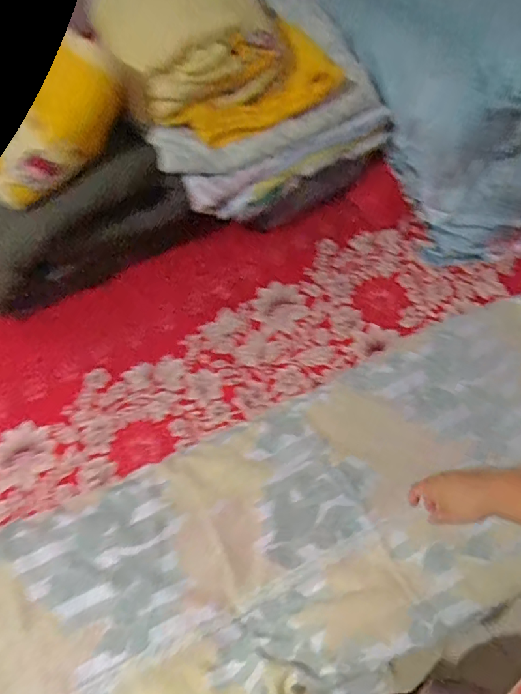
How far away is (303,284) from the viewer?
3.424 ft

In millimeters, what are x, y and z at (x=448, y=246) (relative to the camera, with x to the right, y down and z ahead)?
(414, -221, 1048)

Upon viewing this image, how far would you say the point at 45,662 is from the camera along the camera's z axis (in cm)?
64.9

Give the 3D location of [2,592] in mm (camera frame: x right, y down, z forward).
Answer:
(-365, 347, 675)

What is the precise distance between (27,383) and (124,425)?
8.61 inches

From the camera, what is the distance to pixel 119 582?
684 mm

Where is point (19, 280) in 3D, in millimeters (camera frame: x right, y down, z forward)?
(-466, -129, 925)

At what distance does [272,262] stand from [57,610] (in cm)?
74.2

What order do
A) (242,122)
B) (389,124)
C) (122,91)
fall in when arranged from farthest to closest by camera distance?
(389,124)
(242,122)
(122,91)

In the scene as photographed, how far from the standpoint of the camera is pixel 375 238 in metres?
1.084

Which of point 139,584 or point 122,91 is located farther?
point 122,91

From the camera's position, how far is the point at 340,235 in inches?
42.58

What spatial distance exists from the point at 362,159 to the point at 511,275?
1.334 feet

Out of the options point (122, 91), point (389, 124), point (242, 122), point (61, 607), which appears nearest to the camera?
point (61, 607)

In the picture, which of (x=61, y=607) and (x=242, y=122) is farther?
(x=242, y=122)

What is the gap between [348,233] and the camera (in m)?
1.085

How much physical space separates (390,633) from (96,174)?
87.9 centimetres

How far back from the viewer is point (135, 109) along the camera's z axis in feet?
2.737

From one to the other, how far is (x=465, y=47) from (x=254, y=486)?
884 millimetres

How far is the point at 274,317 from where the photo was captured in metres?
1.011

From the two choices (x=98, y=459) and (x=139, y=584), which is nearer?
(x=139, y=584)

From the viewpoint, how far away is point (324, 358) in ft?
3.158

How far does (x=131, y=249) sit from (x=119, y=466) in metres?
0.423
